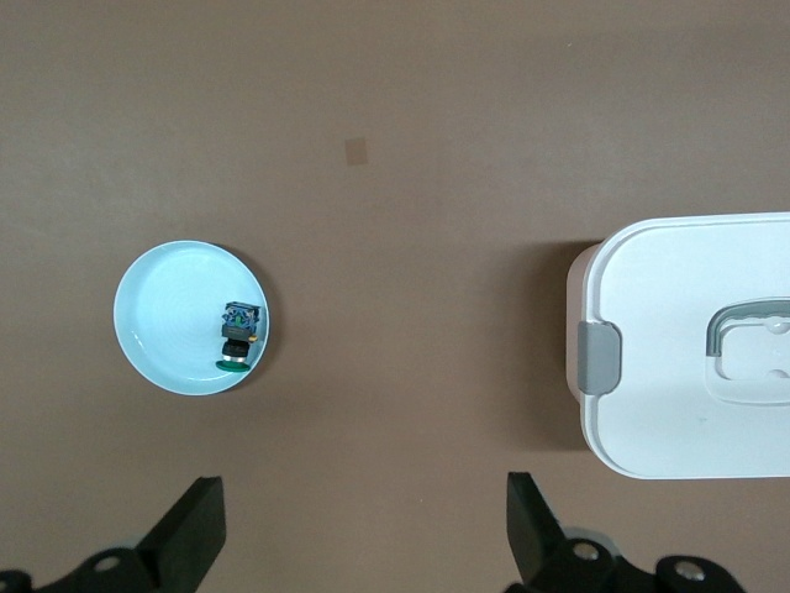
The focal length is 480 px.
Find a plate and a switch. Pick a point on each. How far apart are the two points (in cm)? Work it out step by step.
Plate: at (166, 310), depth ≈ 57.8 cm
Switch: at (237, 334), depth ≈ 54.5 cm
Difference in the image plane ≈ 10.2 cm
Depth difference = 57.8 - 54.5 = 3.3 cm
Total distance = √(difference in the image plane² + depth difference²) = √(10.2² + 3.3²) = 10.7 cm
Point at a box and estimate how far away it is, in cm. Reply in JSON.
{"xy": [690, 370], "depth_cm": 41.9}
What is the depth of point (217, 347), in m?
0.58
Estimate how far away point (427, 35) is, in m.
0.53
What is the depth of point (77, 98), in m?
0.55
